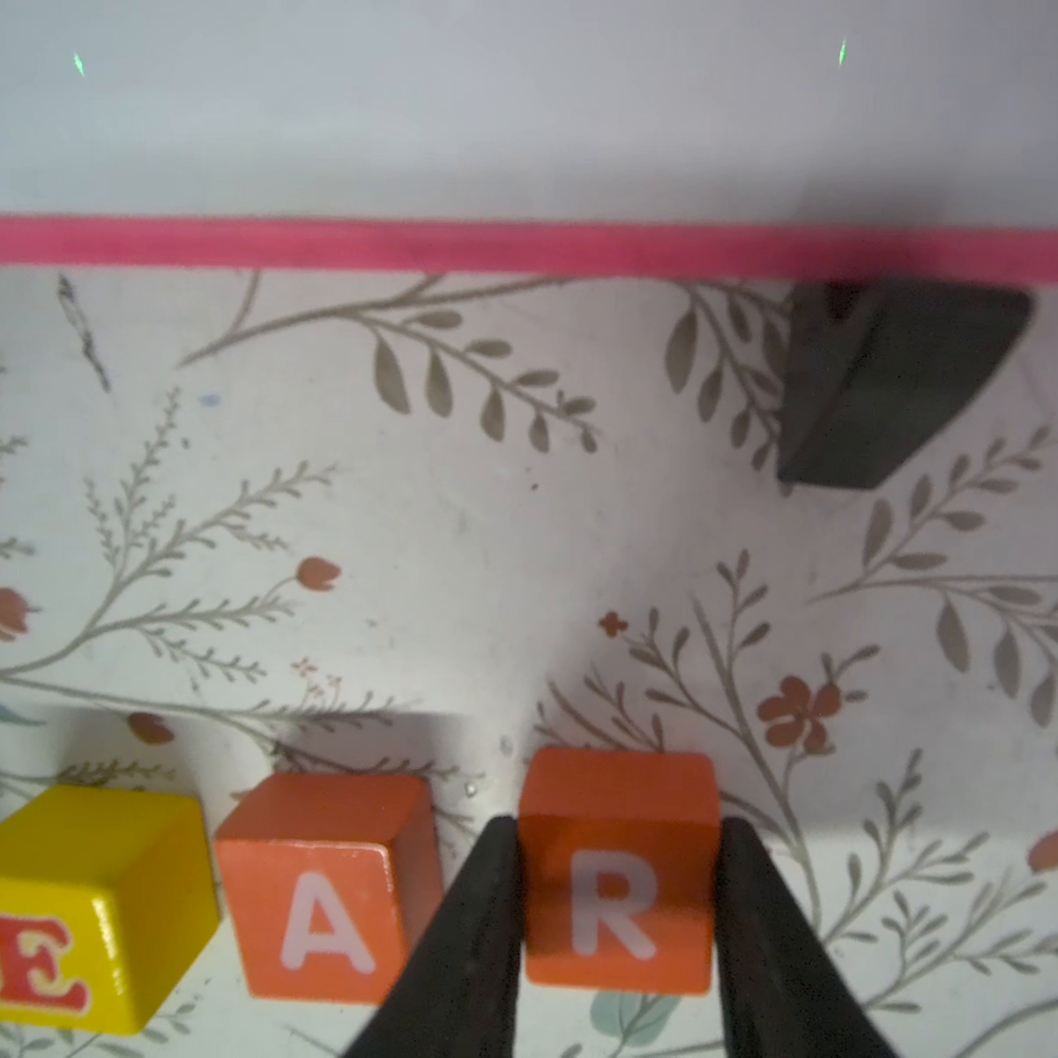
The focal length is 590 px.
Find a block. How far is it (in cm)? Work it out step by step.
Location: (617, 813)
Edge pixels: (526, 865), (713, 876)
Apparent span = sqrt((713 - 526)^2 + (876 - 865)^2) = 187 px
True span: about 2.7 cm
Depth = focal length * true span / apparent span = 590 * 2.7 / 187 = 8.5 cm
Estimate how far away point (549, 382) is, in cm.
8.6
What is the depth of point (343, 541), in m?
0.094
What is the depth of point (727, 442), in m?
0.086
